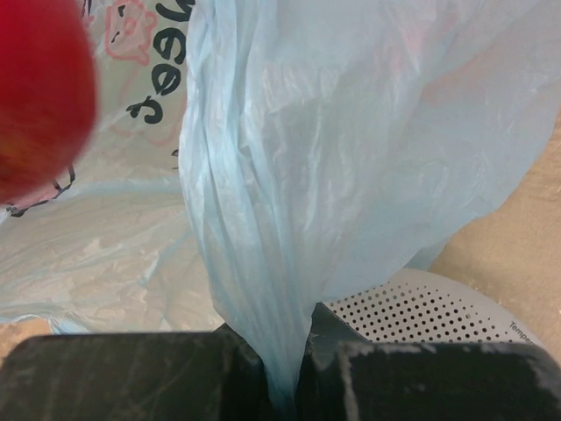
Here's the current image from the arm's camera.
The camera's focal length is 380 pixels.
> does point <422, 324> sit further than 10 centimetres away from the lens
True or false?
True
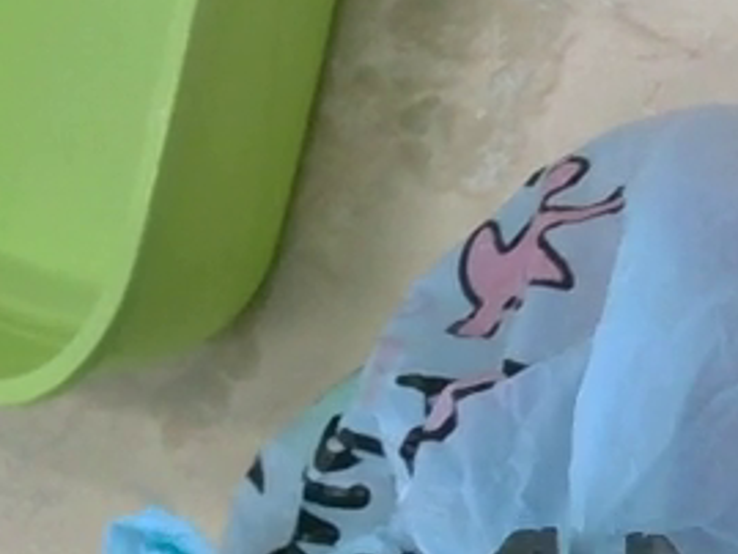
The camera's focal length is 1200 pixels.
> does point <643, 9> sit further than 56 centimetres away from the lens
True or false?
False
